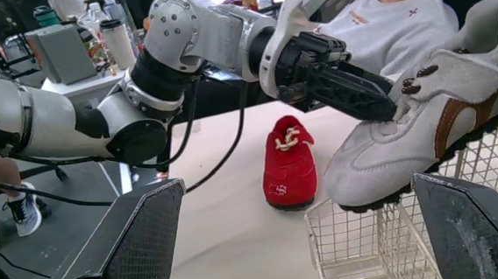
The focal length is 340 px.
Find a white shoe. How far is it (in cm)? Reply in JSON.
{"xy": [464, 92], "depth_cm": 19.2}
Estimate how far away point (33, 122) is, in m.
0.297
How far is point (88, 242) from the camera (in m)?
0.064
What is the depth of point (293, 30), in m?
0.270
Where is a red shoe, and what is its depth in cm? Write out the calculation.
Position in the image: (290, 174)
Endpoints: (266, 161), (315, 165)
Span in pixels = √((315 − 266)² + (165 − 161)²) = 49 px
Actual span ≈ 6.8 cm
Depth = focal length × actual span / span in pixels = 340 × 6.8 / 49 = 47.2 cm
